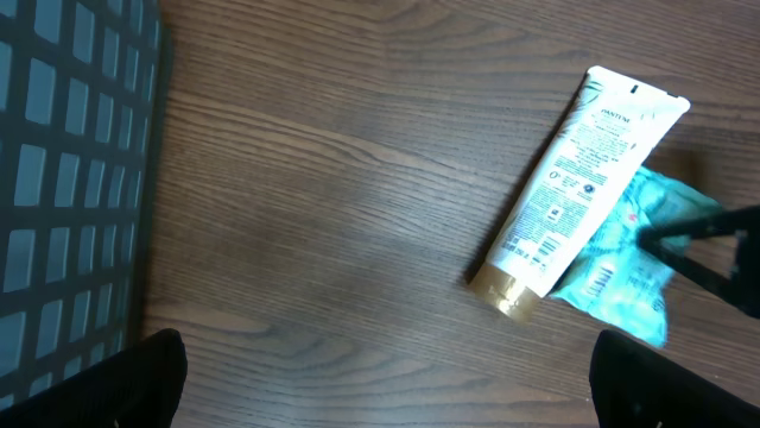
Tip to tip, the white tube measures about 20.5 cm.
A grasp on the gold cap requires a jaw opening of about 2.4 cm.
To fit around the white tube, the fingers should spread 6.0 cm.
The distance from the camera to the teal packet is 28.7 cm.
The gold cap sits 27.0 cm from the camera.
